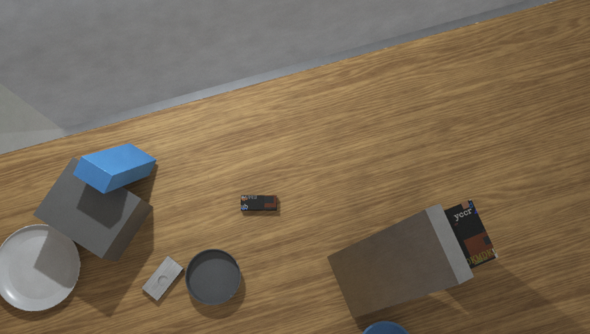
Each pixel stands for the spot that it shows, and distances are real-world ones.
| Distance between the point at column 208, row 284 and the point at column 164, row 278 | 74 millimetres |
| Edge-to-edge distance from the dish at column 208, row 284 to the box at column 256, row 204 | 75 millimetres |
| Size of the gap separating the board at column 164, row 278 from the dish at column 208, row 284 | 8 millimetres |
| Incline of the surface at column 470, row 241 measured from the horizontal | 0 deg |
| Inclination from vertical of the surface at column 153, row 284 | 90 deg |
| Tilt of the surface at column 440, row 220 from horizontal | 31 deg |
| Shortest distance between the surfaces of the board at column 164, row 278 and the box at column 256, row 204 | 136 millimetres |
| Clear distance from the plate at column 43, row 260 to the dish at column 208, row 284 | 177 millimetres |
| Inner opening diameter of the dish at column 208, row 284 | 89 millimetres |
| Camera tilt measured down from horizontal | 79 deg |
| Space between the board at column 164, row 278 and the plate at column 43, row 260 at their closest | 106 millimetres |
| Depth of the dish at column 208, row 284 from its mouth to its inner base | 17 millimetres |
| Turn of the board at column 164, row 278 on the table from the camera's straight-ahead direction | 36 deg |
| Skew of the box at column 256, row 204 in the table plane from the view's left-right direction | 0 deg |
